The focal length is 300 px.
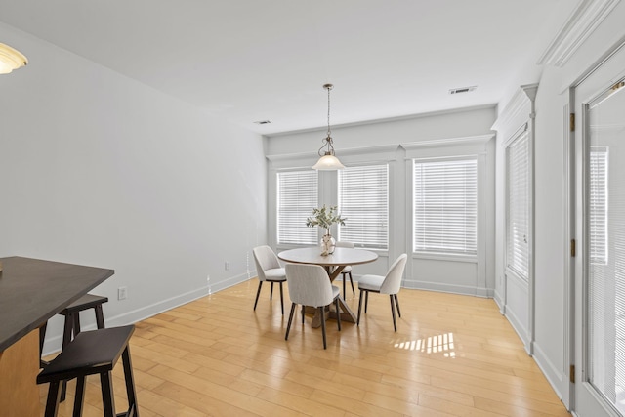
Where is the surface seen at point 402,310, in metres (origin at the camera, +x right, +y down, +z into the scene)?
(1.17, 1.31, 3.85)

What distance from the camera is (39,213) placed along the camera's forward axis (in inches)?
104

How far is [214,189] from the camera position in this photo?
467 centimetres

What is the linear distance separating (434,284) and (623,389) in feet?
10.7

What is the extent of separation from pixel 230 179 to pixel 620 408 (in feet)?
15.9

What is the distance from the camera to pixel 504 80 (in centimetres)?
346

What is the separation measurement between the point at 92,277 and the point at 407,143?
14.6 feet

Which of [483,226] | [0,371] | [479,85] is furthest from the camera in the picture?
[483,226]

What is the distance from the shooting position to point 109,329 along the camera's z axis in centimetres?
151

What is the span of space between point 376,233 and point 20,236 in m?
4.44

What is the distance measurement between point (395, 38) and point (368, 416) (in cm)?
291

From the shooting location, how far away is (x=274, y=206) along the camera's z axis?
6.03 metres

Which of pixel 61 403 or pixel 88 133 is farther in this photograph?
pixel 88 133

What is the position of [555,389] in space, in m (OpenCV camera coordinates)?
(1.77, 1.31, 2.17)

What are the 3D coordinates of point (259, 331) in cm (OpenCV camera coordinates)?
(-57, 132, 321)

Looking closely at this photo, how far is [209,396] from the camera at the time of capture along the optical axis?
212cm

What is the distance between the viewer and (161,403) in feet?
6.70

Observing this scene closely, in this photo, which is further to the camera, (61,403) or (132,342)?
(132,342)

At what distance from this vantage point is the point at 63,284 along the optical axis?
1311 millimetres

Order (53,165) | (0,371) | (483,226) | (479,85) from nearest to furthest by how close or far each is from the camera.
(0,371)
(53,165)
(479,85)
(483,226)

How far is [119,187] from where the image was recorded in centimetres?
332

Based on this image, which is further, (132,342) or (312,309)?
(312,309)

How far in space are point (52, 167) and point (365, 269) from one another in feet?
14.3
